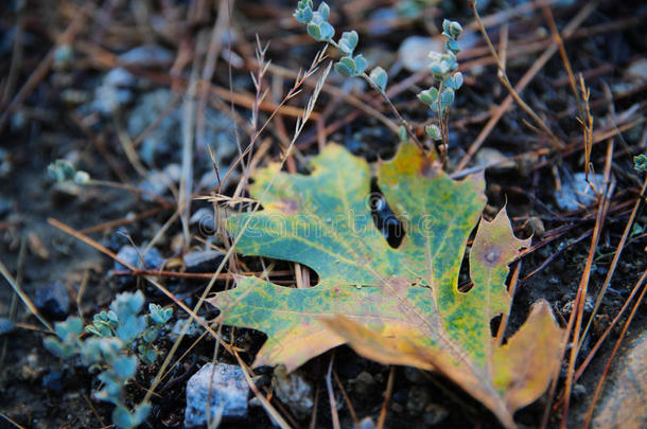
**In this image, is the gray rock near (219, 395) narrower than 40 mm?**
yes

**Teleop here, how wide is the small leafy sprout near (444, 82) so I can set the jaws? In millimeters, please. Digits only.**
14

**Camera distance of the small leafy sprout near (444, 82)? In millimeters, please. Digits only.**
201

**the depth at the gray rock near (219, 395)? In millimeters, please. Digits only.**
191

